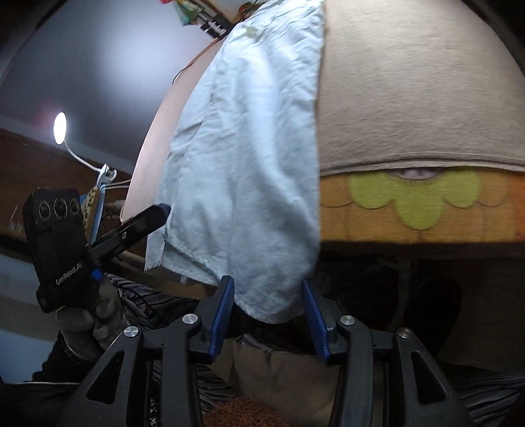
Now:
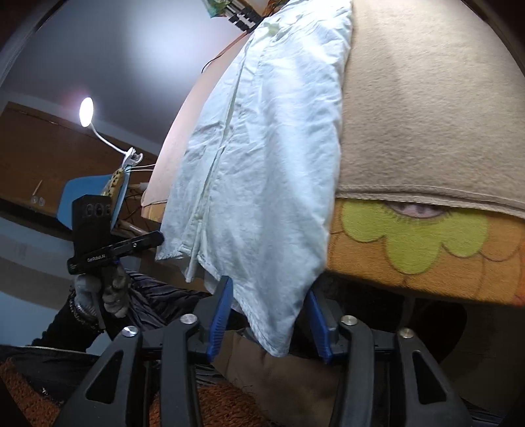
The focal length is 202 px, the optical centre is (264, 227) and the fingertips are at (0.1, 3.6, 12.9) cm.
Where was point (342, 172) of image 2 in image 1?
[341, 150]
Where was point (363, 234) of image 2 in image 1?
[373, 201]
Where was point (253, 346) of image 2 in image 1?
[256, 351]
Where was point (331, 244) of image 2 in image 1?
[343, 216]
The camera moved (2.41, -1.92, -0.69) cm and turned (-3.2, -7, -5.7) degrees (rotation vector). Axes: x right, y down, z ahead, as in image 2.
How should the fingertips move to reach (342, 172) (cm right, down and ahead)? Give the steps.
Match in image 1: (341, 150)
Lens distortion: too large to triangulate
Depth ≈ 12.5 cm
Right of the camera ≈ 5.2 cm
Down from the camera ≈ -3.7 cm
Offset = (right, down, depth) − fingertips = (5.2, -3.7, 12.5) − (0.1, 3.6, 12.9) = (5.1, -7.3, -0.4) cm
Is that point where the fingertips would close? no
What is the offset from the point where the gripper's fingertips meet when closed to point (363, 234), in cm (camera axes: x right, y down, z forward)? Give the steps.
Match in image 1: (373, 201)
Lens distortion: too large to triangulate
Depth ≈ 11.1 cm
Right of the camera ≈ 6.0 cm
Down from the camera ≈ 0.4 cm
Offset = (right, down, depth) − fingertips = (6.0, 0.4, 11.1) − (0.1, 3.6, 12.9) = (5.9, -3.2, -1.8) cm
Is that point where the fingertips would close? no
